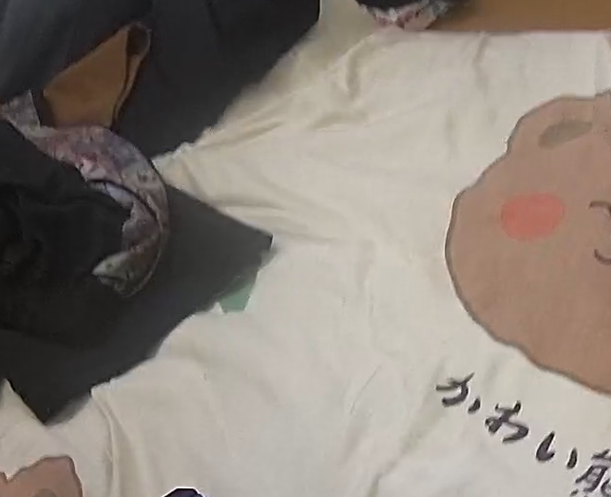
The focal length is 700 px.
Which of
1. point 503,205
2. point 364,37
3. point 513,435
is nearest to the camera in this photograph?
point 513,435

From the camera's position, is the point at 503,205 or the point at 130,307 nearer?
the point at 503,205

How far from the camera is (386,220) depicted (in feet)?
1.41

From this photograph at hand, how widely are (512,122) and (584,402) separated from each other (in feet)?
0.74

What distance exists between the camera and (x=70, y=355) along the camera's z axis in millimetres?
456

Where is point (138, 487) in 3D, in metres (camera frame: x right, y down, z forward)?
(-0.093, 0.124, 0.356)

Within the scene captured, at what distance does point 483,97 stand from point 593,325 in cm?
22.2

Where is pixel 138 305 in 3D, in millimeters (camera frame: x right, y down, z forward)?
(-113, 36, 464)

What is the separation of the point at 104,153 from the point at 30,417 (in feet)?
0.67

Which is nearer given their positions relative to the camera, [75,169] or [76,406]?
[76,406]

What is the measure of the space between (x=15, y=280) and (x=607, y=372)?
399mm

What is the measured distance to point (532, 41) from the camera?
0.51 metres

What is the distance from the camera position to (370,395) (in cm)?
34.0

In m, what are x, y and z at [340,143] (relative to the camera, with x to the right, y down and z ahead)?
(0.024, -0.076, 0.508)

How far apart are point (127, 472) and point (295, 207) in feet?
0.67

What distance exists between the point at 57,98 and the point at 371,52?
308 millimetres

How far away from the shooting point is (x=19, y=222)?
0.50m

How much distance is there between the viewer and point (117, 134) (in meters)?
0.60

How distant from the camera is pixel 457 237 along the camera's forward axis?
15.57 inches

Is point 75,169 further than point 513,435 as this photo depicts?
Yes

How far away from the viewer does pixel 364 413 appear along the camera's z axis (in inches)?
13.13

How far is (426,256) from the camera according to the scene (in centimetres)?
39.4

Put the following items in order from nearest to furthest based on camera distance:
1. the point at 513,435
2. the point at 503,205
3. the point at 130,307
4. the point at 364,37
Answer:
the point at 513,435
the point at 503,205
the point at 130,307
the point at 364,37
